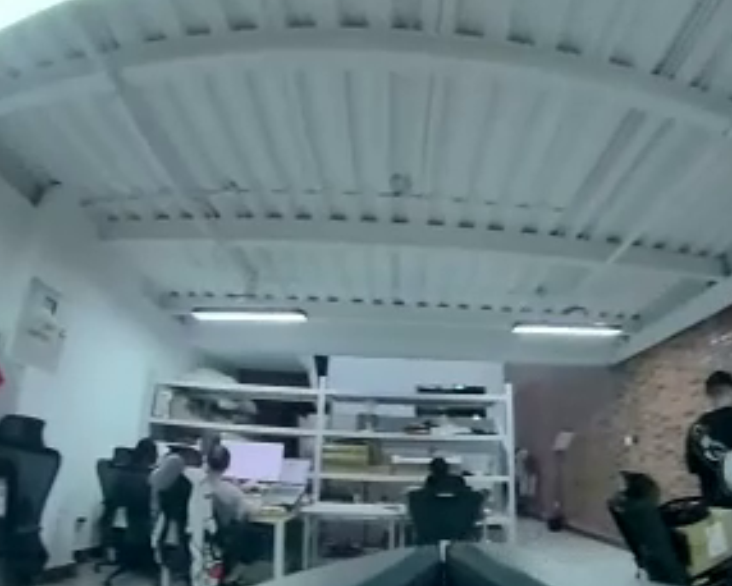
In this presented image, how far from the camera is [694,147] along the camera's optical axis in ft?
7.60

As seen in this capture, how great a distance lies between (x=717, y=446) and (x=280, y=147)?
13.858ft

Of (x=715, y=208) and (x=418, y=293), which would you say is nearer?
(x=715, y=208)

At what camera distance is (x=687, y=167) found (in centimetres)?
246.5

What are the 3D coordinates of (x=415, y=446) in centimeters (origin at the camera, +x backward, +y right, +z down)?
(-535.4, 68.4, 225.3)

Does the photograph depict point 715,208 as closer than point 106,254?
Yes

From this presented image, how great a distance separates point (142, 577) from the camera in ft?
13.03

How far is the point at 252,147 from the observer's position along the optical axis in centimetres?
329.0

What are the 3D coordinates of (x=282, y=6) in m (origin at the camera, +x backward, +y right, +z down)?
(-2.178, -0.563, -1.744)

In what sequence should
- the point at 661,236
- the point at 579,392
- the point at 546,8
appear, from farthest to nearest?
1. the point at 579,392
2. the point at 661,236
3. the point at 546,8

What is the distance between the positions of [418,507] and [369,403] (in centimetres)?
240.7

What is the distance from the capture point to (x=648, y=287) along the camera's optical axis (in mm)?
4430

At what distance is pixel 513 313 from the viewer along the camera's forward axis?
5.64 m

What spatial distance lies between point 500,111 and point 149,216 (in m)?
4.36

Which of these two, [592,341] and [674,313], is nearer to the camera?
[674,313]

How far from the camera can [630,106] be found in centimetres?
196.8

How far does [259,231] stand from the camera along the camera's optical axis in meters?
4.30

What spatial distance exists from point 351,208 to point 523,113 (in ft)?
6.19

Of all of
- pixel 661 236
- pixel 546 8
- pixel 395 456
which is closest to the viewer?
pixel 546 8

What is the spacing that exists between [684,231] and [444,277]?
2938 millimetres

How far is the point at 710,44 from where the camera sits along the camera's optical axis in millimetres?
1603

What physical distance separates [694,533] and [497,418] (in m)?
3.89

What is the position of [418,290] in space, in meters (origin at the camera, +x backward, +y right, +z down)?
(-5.461, 0.733, -0.044)
